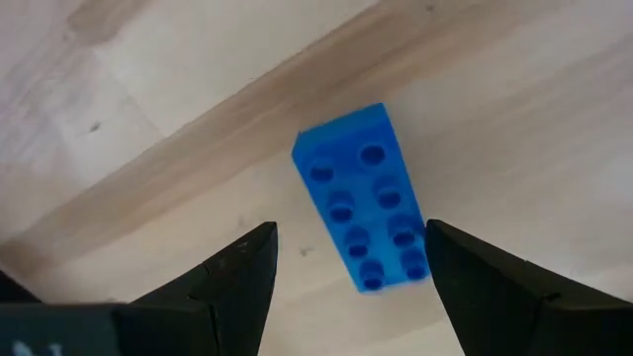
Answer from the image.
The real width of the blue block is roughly 3.2 cm.
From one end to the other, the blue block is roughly 6.7 cm.
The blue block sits 10.7 cm from the camera.
